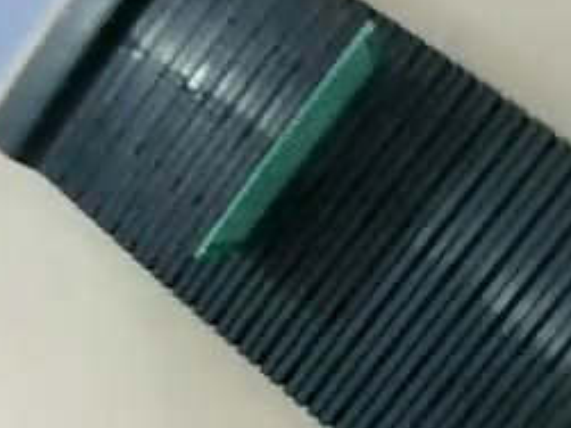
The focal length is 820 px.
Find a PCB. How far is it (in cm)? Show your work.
Position in the image: (287, 142)
Edge pixels: (212, 255), (376, 37)
Apparent size = sqrt((376 - 212)**2 + (255 - 37)**2) = 273 px
True size ~ 12.4 cm
Distance from the camera = focal length * true size / apparent size = 820 * 12.4 / 273 = 37.2 cm
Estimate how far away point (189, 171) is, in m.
0.412
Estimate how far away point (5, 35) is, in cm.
158.8
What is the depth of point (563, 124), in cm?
39.0
